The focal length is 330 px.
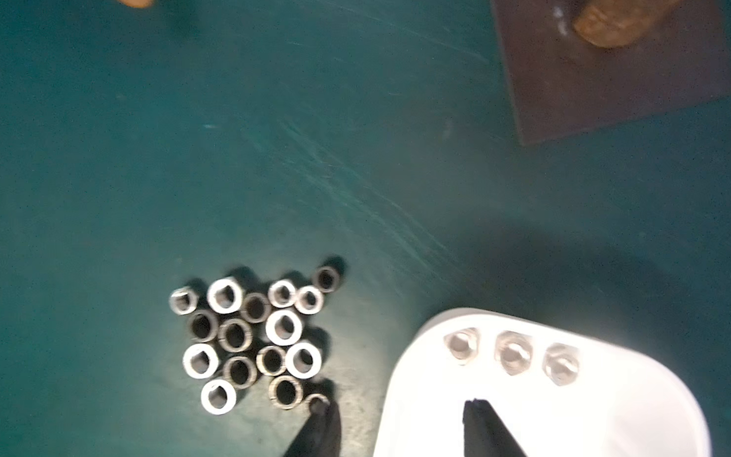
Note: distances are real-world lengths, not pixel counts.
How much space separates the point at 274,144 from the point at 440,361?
0.616ft

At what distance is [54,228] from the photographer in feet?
0.893

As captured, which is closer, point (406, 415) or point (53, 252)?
point (406, 415)

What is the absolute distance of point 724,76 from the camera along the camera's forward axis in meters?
0.209

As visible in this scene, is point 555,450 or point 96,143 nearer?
point 555,450

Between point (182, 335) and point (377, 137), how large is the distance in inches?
7.85

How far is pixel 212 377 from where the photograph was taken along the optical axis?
0.818 ft

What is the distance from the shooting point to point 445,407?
223 mm

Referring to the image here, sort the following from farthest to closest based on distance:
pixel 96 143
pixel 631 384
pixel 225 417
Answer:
pixel 96 143, pixel 225 417, pixel 631 384

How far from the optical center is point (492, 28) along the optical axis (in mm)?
234

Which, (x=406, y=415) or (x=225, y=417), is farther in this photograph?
(x=225, y=417)

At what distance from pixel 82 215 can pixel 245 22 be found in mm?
183

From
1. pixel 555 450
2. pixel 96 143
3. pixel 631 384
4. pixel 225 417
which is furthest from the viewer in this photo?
pixel 96 143

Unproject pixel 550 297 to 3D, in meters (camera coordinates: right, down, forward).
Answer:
(0.131, 0.045, 0.221)

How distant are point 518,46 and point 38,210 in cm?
37.1

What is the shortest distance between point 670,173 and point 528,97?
109mm

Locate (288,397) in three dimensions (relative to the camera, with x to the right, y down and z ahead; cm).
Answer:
(-5.4, 11.3, 23.6)

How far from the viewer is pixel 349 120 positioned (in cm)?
24.5

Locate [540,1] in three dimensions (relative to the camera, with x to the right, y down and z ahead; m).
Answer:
(0.121, -0.145, 0.226)

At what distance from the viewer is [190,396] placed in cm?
25.4

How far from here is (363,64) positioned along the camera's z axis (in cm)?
24.5

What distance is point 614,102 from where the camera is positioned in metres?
0.217

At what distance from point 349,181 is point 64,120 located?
0.222m
